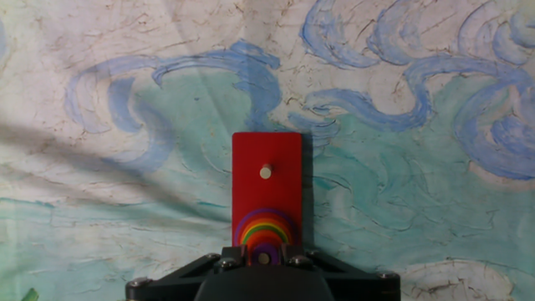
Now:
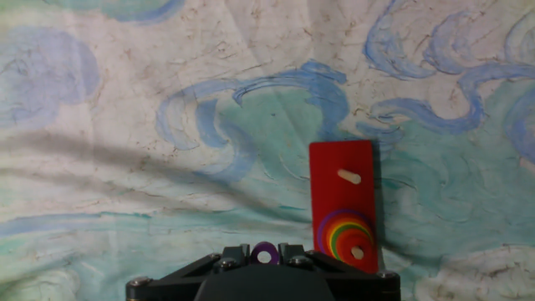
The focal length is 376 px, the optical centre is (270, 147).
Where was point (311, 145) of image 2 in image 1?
[235, 134]
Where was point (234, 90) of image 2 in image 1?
[154, 69]
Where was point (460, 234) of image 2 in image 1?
[398, 244]
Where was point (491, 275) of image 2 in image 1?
[430, 291]
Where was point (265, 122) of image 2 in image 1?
[187, 107]
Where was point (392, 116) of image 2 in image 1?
[328, 108]
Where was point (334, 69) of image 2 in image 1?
[267, 52]
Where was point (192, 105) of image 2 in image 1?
[105, 83]
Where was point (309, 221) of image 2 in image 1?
[229, 220]
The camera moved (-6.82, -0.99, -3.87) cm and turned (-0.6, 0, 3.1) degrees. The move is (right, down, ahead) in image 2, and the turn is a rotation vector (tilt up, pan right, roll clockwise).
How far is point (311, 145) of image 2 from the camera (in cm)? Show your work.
In image 1: (235, 134)
Lens distortion: small
Corrected for the turn = (235, 134) rotated by (0.6, 0, -3.1) degrees = (234, 132)
Parallax in x = 234 − 311 = -77 px
Pixels from centre = 234 − 270 = -36 px
Depth = (focal length × move right − pixels from centre × move ahead) / parallax = (376 × (-6.82) − (-36) × (-3.87)) / (-77) = (-2564.32 − 139.32) / (-77) = -2703.64 / (-77) = 35.1 cm
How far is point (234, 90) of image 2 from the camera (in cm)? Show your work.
In image 1: (154, 69)
Lens distortion: small
Corrected for the turn = (154, 69) rotated by (0.6, 0, -3.1) degrees = (150, 71)
Parallax in x = 150 − 234 = -84 px
Pixels from centre = 150 − 270 = -120 px
Depth = (focal length × move right − pixels from centre × move ahead) / parallax = (376 × (-6.82) − (-120) × (-3.87)) / (-84) = (-2564.32 − 464.4) / (-84) = -3028.72 / (-84) = 36.1 cm
